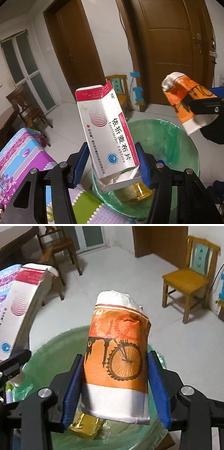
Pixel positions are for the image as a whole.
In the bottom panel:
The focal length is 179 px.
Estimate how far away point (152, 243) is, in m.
2.05
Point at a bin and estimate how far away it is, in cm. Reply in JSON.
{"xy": [144, 439], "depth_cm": 17.4}
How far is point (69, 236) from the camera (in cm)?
232.1
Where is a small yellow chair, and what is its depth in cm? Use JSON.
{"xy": [190, 277], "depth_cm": 117.2}
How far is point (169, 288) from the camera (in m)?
1.41
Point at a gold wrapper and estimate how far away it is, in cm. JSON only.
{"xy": [85, 425], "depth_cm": 24.6}
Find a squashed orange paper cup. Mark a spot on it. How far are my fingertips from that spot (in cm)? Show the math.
Where the fingertips would meet: at (116, 364), depth ≈ 12.9 cm
Squashed orange paper cup: at (118, 353), depth ≈ 10.8 cm
Forward = object depth - fingertip depth = 10.8 - 12.9 = -2.1 cm
Right of the fingertips ≈ 0.1 cm
Down from the fingertips ≈ -1.3 cm
Total distance = sqrt(forward^2 + right^2 + down^2) = sqrt((-2.1)^2 + 0.1^2 + (-1.3)^2) = 2.5 cm
